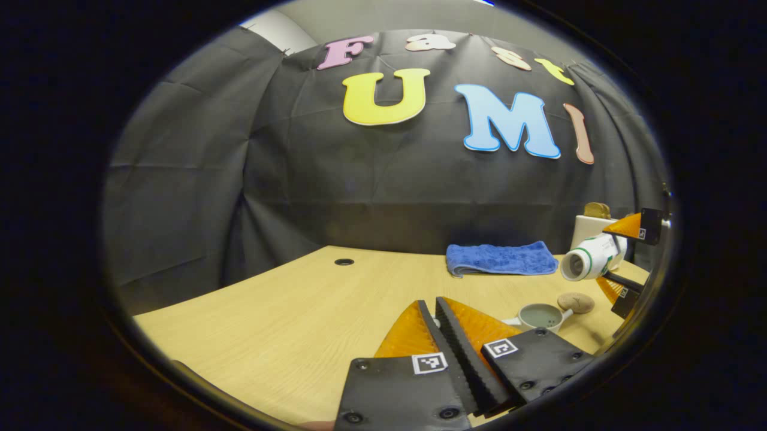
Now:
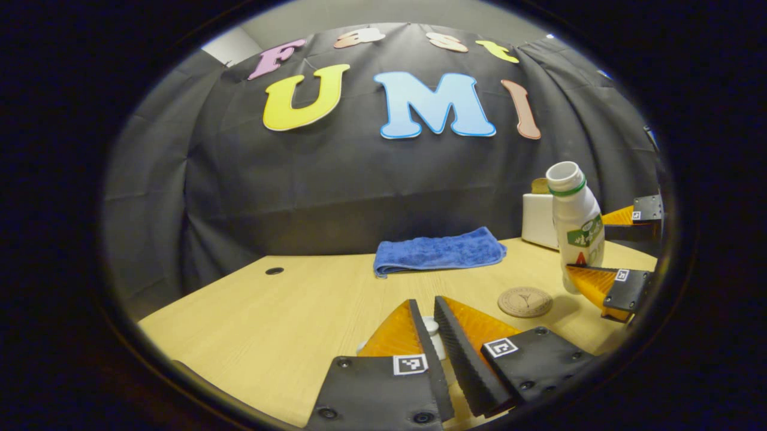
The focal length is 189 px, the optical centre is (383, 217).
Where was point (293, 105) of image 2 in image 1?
[376, 102]
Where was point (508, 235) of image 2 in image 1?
[558, 250]
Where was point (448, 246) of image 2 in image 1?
[512, 254]
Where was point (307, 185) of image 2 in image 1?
[387, 182]
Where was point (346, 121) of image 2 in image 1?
[428, 126]
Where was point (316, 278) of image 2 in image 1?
[391, 272]
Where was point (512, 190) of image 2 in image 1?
[567, 210]
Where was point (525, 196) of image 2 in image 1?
[577, 217]
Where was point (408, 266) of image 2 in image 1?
[481, 268]
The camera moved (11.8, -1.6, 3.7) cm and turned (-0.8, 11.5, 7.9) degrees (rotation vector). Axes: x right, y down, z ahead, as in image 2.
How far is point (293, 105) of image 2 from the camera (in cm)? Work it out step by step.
Match in image 1: (376, 102)
Lens distortion: too large to triangulate
Depth ≈ 52.4 cm
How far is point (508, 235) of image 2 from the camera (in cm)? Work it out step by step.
Match in image 1: (558, 250)
Lens distortion: too large to triangulate
Depth ≈ 56.5 cm
